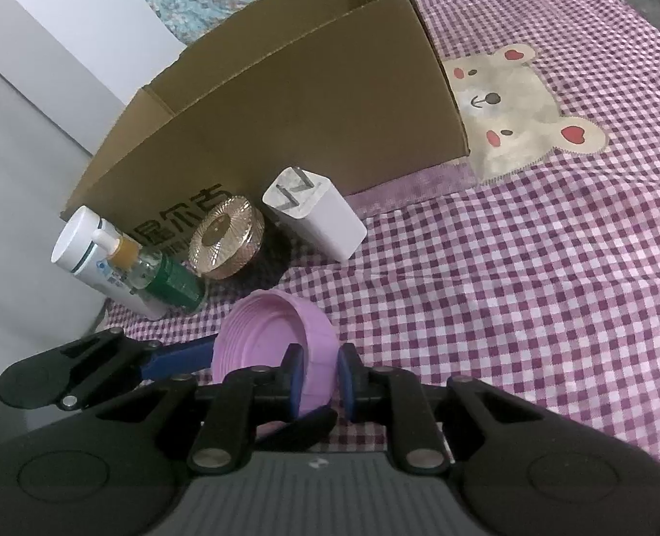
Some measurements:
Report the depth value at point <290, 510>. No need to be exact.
4 cm.
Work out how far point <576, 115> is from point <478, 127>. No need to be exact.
8 cm.
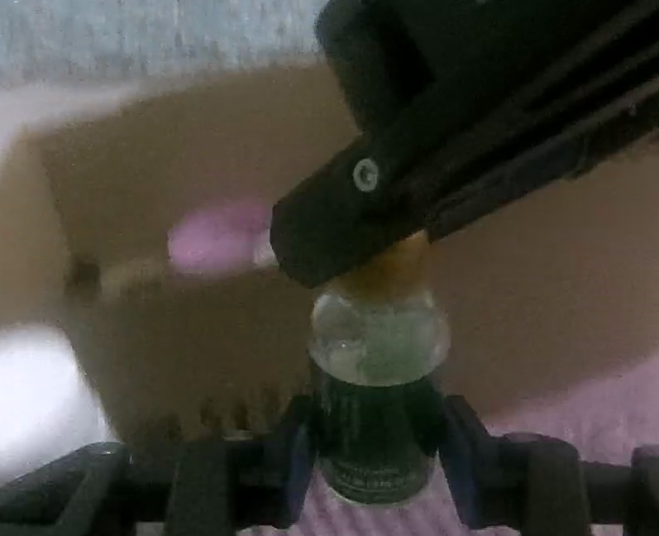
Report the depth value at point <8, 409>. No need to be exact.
15 cm.
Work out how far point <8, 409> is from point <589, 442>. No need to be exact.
22 cm.
